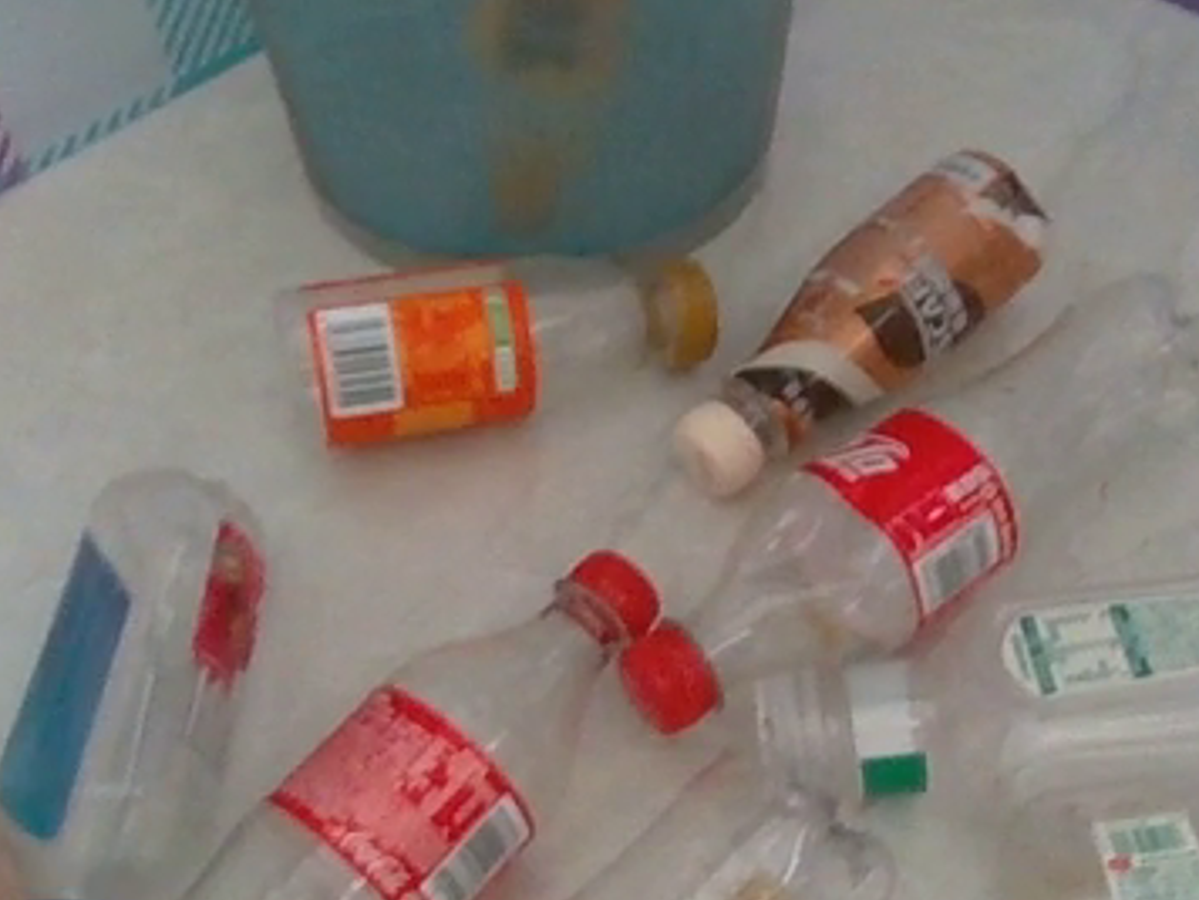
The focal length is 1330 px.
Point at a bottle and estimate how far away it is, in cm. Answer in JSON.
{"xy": [890, 527], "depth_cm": 39.9}
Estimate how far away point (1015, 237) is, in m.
0.490
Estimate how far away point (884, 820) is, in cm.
40.4
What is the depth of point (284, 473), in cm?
49.0
